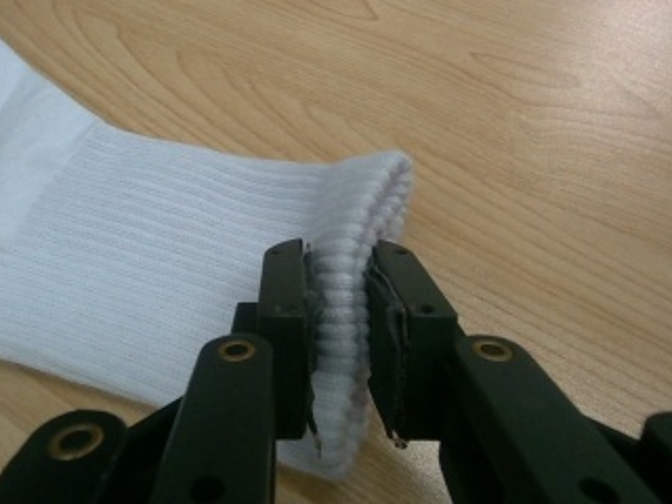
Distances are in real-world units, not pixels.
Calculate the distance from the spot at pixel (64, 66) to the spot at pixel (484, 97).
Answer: about 15 cm
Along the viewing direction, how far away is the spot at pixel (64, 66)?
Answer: about 16 cm
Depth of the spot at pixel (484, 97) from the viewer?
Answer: about 15 cm
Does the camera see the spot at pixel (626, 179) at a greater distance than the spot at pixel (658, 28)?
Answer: no
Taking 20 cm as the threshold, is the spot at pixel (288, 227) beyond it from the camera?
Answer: no
